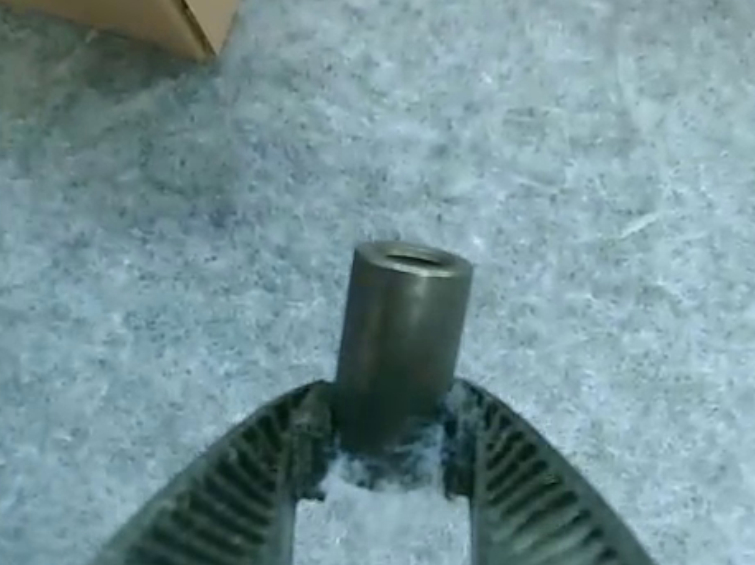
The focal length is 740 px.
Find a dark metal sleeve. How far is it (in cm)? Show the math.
Location: (409, 292)
Endpoints: (382, 452), (416, 246)
Apparent size = √((416 − 382)² + (452 − 246)²) = 209 px
Actual size ≈ 3.0 cm
Distance = focal length × actual size / apparent size = 740 × 3.0 / 209 = 10.6 cm
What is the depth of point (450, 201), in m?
0.182
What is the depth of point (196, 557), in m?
0.085
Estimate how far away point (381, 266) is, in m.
0.101
